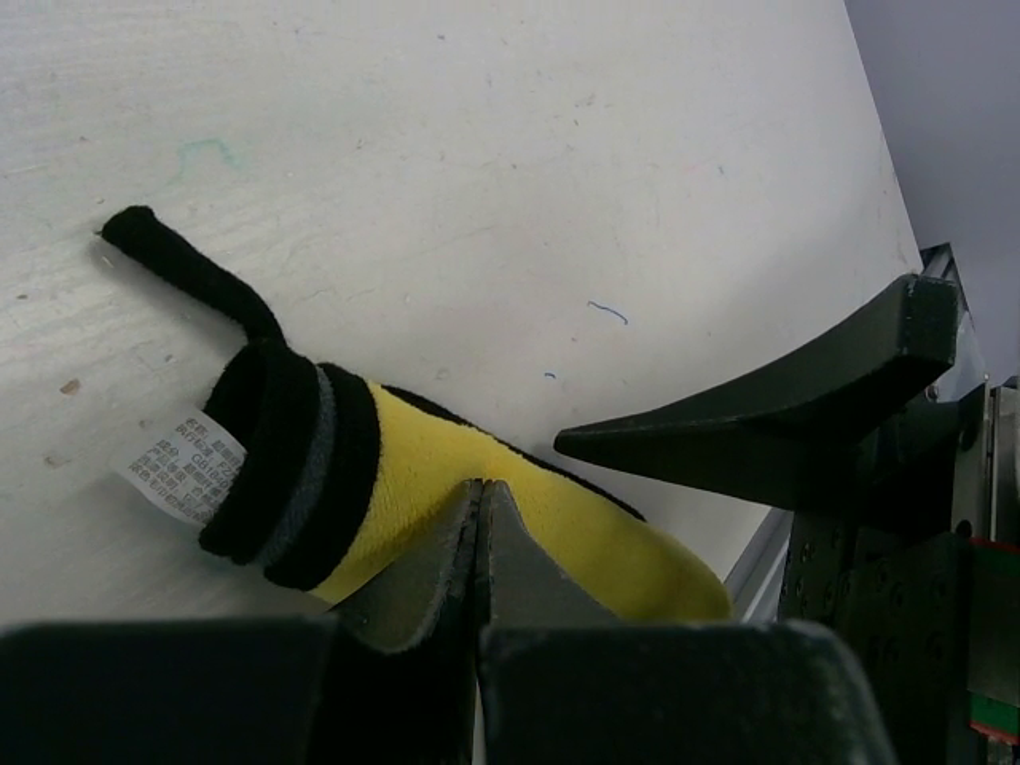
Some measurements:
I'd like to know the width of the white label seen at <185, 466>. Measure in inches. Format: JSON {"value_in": 0.7}
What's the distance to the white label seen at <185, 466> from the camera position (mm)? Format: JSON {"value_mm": 116}
